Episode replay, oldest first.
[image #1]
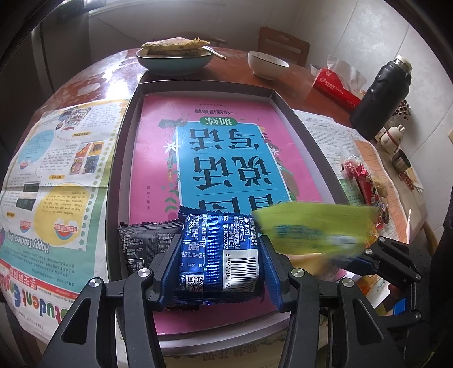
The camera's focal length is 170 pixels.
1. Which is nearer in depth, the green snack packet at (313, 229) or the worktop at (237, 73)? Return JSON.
{"value": "green snack packet"}
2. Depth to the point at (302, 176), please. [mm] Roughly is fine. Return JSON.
{"value_mm": 204}
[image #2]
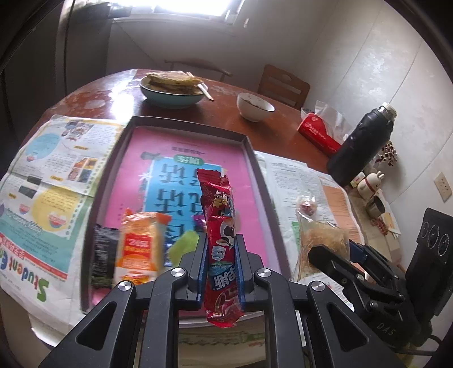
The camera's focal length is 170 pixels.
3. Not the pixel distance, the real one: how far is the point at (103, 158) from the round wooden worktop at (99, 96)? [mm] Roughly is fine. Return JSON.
{"value_mm": 284}
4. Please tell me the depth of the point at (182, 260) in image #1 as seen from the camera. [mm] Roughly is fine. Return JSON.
{"value_mm": 98}
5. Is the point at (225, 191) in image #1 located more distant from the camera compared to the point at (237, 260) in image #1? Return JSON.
{"value": true}
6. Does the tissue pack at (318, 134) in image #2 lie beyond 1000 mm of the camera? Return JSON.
{"value": false}
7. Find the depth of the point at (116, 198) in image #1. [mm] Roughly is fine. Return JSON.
{"value_mm": 126}
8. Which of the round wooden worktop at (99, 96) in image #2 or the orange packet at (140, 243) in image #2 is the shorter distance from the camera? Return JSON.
{"value": "orange packet"}
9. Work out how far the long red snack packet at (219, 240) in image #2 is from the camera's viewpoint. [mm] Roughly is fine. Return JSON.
{"value_mm": 109}
